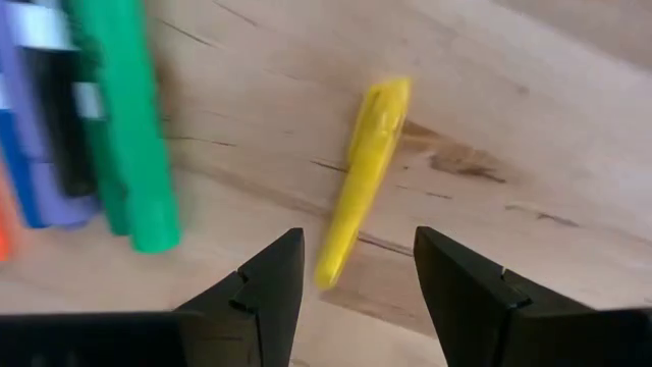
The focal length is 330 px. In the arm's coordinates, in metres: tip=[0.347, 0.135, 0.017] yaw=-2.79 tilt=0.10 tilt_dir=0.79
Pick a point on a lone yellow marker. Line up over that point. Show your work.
Lone yellow marker: at (364, 177)
Going straight down, the gripper lands at: (363, 206)
Gap right in the image ≈ -0.001 m
Gap up in the image ≈ 0.012 m
Image right, in the arm's axes = (cos(yaw), sin(yaw)) = (cos(-2.79), sin(-2.79)) = (-0.939, -0.344)
Image up, in the arm's axes = (-sin(yaw), cos(yaw)) = (0.344, -0.939)
Move = gap right × image right + gap up × image up = -0.001 × (-0.939, -0.344) + 0.012 × (0.344, -0.939) = (0.005, -0.011) m
Goal = tip + move = (0.347, 0.135) + (0.005, -0.011) = (0.352, 0.124) m
Distance to move = √(0.005² + (-0.011)²) = 0.012 m
Lined up to begin with (within 0.02 m)? 0.012 < 0.02, so yes
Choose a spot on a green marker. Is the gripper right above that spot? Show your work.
Green marker: at (127, 122)
Going straight down, the gripper lands at: (363, 206)
Gap right in the image ≈ -0.079 m
Gap up in the image ≈ 0.035 m
Image right, in the arm's axes = (cos(yaw), sin(yaw)) = (cos(-2.79), sin(-2.79)) = (-0.939, -0.344)
Image up, in the arm's axes = (-sin(yaw), cos(yaw)) = (0.344, -0.939)
Move = gap right × image right + gap up × image up = -0.079 × (-0.939, -0.344) + 0.035 × (0.344, -0.939) = (0.086, -0.006) m
Goal = tip + move = (0.347, 0.135) + (0.086, -0.006) = (0.433, 0.129) m
Distance to move = √(0.086² + (-0.006)²) = 0.086 m
Lined up (within 0.02 m)? 0.086 ≥ 0.02, so no
